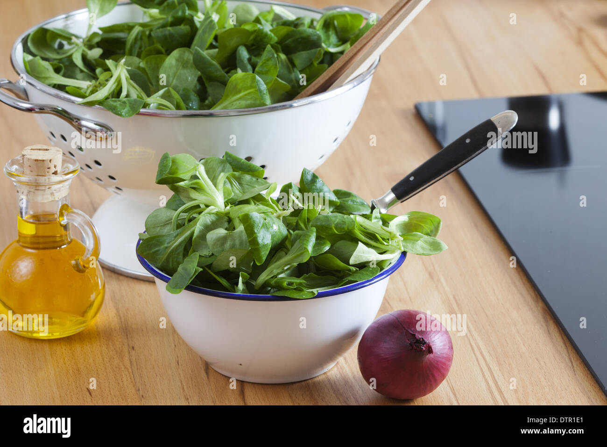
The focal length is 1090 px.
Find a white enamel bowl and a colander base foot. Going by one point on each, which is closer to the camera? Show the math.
White enamel bowl: pixel (272, 328), depth: about 69.9 cm
Colander base foot: pixel (121, 235), depth: about 89.7 cm
Depths: 69.9 < 89.7
Closer to the camera: white enamel bowl
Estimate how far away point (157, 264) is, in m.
0.711
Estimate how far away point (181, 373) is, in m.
0.761
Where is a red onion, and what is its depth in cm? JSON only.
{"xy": [405, 354], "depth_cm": 70.9}
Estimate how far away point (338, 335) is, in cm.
72.1
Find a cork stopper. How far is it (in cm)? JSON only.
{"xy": [44, 169], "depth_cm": 75.2}
